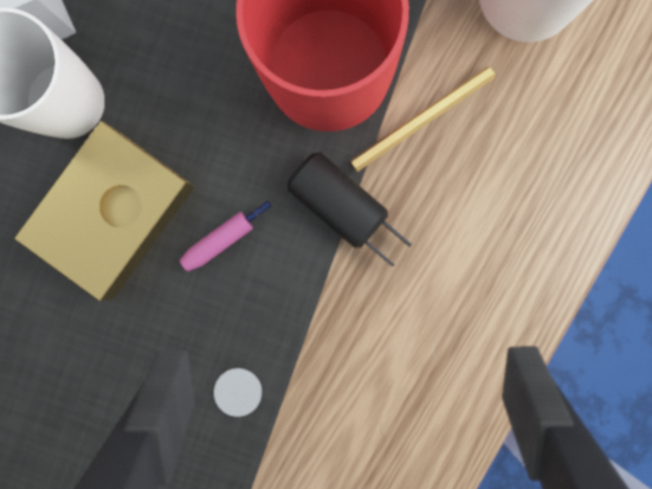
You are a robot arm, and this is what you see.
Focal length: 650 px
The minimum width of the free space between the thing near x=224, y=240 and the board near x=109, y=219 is 1.7 cm.
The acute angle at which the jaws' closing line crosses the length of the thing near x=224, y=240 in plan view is 35°.
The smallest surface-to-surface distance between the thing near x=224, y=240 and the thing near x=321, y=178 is 1.1 cm.
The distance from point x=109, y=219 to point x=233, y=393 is 10.3 cm.
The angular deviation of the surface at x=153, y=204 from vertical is 90°.
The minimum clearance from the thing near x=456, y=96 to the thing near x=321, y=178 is 0.6 cm.
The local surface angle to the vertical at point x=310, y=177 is 88°.
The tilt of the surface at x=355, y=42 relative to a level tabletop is 0°.
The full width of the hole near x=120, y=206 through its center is 2.0 cm.
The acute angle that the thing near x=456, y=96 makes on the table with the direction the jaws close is 34°.
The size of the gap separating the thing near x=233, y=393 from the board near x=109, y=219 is 6.6 cm.
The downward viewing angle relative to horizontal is 87°.
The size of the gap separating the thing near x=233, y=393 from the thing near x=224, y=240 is 5.3 cm.
